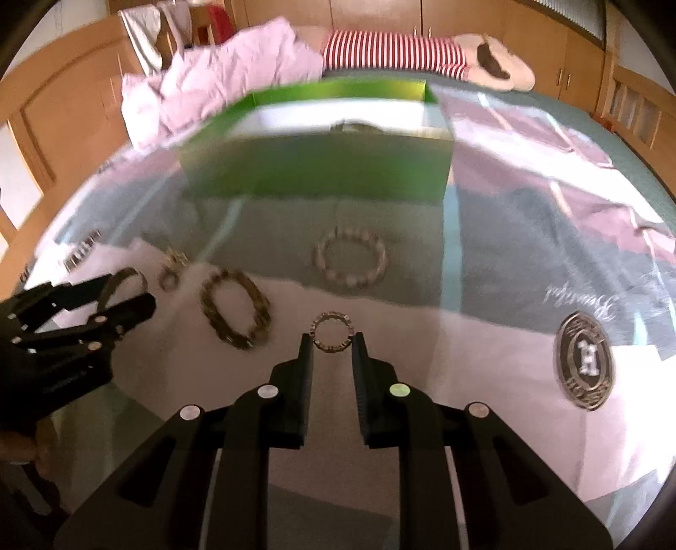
distance camera point (179, 235)
Give it in mm. Roughly is fine.
Around 235 millimetres.
Need depth of point (499, 257) from the camera. Give it in mm. Roughly is fine.
I'd estimate 183 millimetres.
From the camera, how far is point (470, 336) (mm)? Roughly is fine.
About 150 millimetres from the camera.
In this image, is point (278, 360) over 95 millimetres away from the camera?
Yes.
How far is point (406, 236) located from point (470, 336) (mm)? Roughly is fine.
About 95 millimetres.
Out of point (200, 150) and point (499, 358), which is closer in?
Looks like point (499, 358).
At what distance from the camera does point (406, 236) appear (mm)? Roughly is fine.
I'd estimate 205 millimetres.
